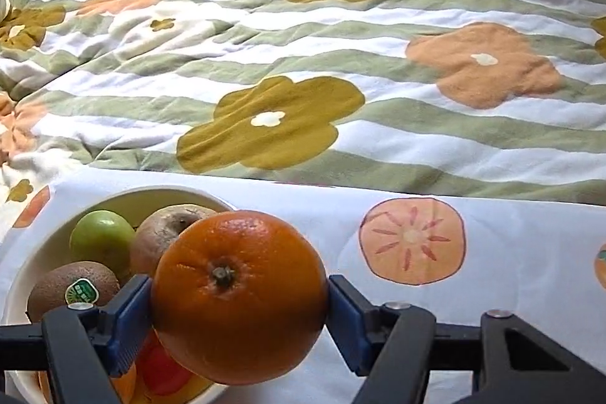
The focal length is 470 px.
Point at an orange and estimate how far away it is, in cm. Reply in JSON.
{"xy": [240, 284], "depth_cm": 11.7}
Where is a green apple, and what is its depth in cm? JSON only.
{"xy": [101, 236], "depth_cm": 32.3}
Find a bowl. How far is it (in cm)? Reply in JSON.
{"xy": [202, 397], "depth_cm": 22.0}
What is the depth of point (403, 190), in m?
0.580
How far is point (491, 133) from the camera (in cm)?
61.9
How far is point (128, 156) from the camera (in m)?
0.778
